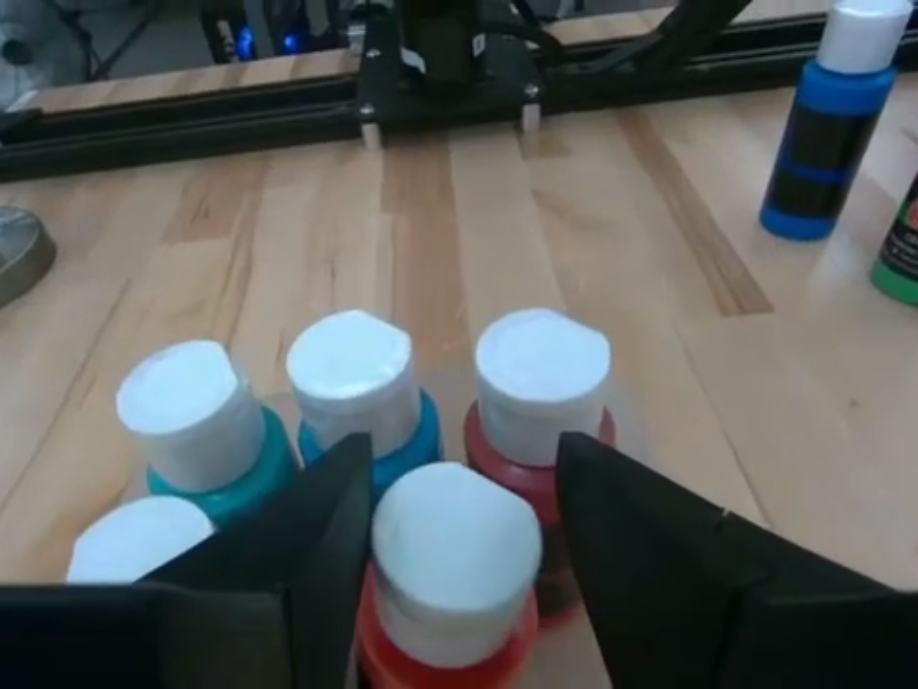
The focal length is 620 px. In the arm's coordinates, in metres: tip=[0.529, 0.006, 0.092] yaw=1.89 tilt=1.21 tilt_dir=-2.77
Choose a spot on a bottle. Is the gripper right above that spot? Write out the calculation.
Bottle: at (846, 75)
Where the gripper would land: (506, 680)
Error right in the picture ≈ 0.163 m
Error up in the picture ≈ 0.190 m
Picture right, in the arm's axes = (cos(yaw), sin(yaw)) = (cos(1.89), sin(1.89)) = (-0.314, 0.949)
Picture up, in the arm's axes = (-sin(yaw), cos(yaw)) = (-0.949, -0.314)
Move = error right × picture right + error up × picture up = 0.163 × (-0.314, 0.949) + 0.190 × (-0.949, -0.314) = (-0.231, 0.095) m
Goal = tip + move = (0.529, 0.006) + (-0.231, 0.095) = (0.298, 0.101) m
Length of the move = √((-0.231)² + 0.095²) = 0.250 m
Lined up (within 0.02 m)? 0.250 ≥ 0.02, so no
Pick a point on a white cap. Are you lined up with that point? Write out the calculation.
White cap: at (192, 420)
Where the gripper would land: (506, 680)
Error right in the picture ≈ -0.054 m
Error up in the picture ≈ 0.011 m
Picture right, in the arm's axes = (cos(yaw), sin(yaw)) = (cos(1.89), sin(1.89)) = (-0.314, 0.949)
Picture up, in the arm's axes = (-sin(yaw), cos(yaw)) = (-0.949, -0.314)
Move = error right × picture right + error up × picture up = -0.054 × (-0.314, 0.949) + 0.011 × (-0.949, -0.314) = (0.007, -0.055) m
Goal = tip + move = (0.529, 0.006) + (0.007, -0.055) = (0.536, -0.049) m
Length of the move = √(0.007² + (-0.055)²) = 0.055 m
Lined up (within 0.02 m)? 0.055 ≥ 0.02, so no
